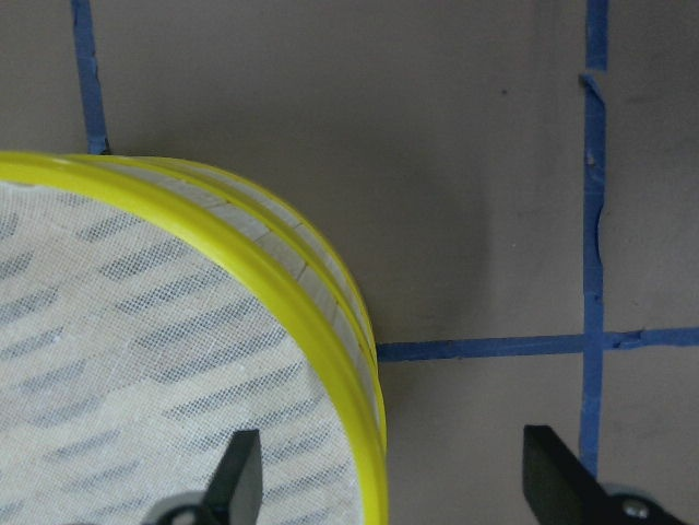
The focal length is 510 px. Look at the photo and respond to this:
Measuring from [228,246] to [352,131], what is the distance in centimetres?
12.2

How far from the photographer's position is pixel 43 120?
25.0 cm

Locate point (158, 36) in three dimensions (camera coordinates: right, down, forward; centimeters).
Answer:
(-9.2, -10.7, 24.1)

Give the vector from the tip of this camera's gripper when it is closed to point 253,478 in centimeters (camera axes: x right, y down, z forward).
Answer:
(-3.8, 0.1, -2.1)

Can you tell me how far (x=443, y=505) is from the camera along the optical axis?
0.281 metres

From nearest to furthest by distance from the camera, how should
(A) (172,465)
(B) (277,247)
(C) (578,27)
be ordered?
1. (B) (277,247)
2. (A) (172,465)
3. (C) (578,27)

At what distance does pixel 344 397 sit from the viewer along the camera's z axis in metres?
0.149

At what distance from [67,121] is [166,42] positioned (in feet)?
0.209

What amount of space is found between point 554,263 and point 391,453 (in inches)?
5.21

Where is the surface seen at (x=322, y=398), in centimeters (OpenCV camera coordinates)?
(-1.0, 4.7, 17.5)

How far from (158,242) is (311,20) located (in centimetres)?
13.7

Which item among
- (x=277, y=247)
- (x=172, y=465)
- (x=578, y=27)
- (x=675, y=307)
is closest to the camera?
(x=277, y=247)

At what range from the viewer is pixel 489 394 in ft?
0.879

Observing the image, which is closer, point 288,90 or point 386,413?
point 288,90

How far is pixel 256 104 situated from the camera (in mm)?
245

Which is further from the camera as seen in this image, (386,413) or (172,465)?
(386,413)

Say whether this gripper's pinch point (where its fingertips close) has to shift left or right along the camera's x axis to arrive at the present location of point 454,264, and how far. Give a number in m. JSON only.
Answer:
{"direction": "right", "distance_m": 0.040}

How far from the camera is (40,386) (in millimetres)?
179

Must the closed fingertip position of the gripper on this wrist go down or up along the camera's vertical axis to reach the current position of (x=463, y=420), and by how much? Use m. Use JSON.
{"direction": "down", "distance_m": 0.027}

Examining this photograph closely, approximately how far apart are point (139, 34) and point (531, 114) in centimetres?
19.1

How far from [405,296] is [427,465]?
0.095m

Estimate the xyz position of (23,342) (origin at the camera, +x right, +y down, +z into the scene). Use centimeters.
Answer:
(-11.3, 2.8, 17.5)

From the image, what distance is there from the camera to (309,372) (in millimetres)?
173

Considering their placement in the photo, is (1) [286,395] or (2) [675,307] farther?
(2) [675,307]

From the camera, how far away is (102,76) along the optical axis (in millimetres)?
245

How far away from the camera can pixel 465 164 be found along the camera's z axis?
9.73 inches

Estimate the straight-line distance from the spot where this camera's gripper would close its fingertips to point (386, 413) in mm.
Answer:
114
